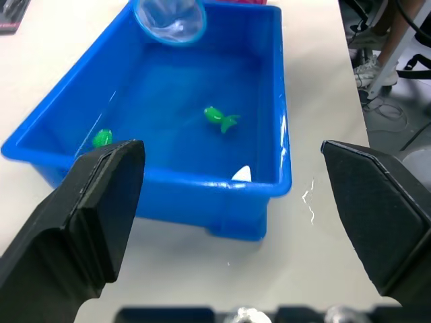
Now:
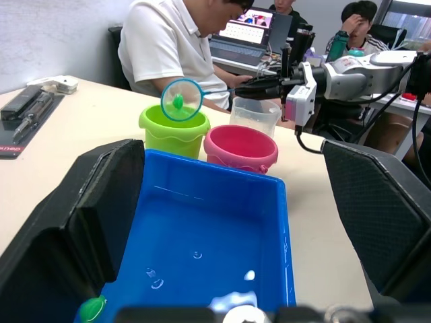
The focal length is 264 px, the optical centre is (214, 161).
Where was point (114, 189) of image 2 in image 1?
on the gripper
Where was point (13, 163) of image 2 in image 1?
[13, 39]
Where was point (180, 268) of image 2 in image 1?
[188, 98]
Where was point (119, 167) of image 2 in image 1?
on the gripper
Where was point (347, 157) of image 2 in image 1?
on the gripper
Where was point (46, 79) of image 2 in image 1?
out of view
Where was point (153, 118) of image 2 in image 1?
out of view
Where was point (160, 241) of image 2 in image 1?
[167, 81]
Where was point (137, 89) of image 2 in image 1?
out of view
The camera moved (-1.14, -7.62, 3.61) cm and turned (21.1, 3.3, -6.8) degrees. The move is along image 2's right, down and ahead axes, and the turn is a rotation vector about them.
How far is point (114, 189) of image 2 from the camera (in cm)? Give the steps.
Same point in image 1: it moves with the camera, so can't triangulate
Depth ≈ 6.8 cm
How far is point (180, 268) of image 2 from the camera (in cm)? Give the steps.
Same point in image 1: (188, 98)
Lens distortion: small
Without the rotation = (188, 98) rotated by (-21.1, -3.3, 6.8) degrees = (175, 193)
Parallax in y = 193 - 268 = -75 px
Pixels from centre = 193 - 161 = 32 px
Depth = (focal length · move down - pixels from centre · move ahead) / parallax = (264 · (-7.62) - 32 · 3.61) / (-75) = (-2011.68 - 115.52) / (-75) = -2127.2 / (-75) = 28.4 cm
